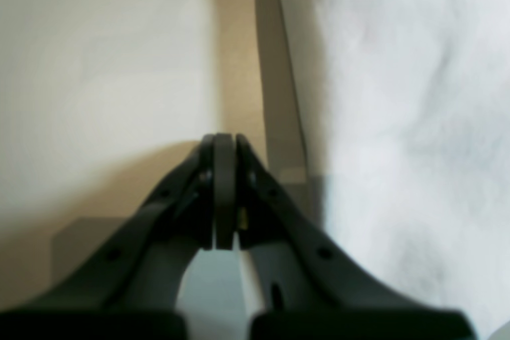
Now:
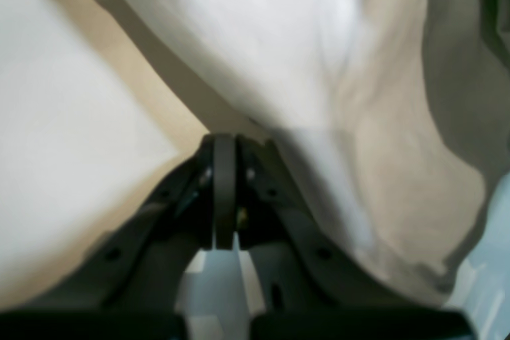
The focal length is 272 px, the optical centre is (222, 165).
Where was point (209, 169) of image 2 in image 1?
on the gripper
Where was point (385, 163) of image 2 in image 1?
out of view
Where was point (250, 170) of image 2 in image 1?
on the gripper
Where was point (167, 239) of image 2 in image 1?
on the gripper
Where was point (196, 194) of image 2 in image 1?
on the gripper
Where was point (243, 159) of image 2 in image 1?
on the gripper
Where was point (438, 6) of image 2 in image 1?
out of view
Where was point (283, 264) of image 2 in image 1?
on the gripper
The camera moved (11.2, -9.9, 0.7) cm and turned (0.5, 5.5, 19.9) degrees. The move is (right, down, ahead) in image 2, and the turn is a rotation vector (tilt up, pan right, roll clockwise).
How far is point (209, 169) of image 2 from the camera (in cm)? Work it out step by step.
Match in image 1: it moves with the camera, so can't triangulate
Depth by eye ≈ 10.1 cm
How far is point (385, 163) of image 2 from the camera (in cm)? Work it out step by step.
Match in image 1: out of view, so can't triangulate
Depth by eye ≈ 14.3 cm
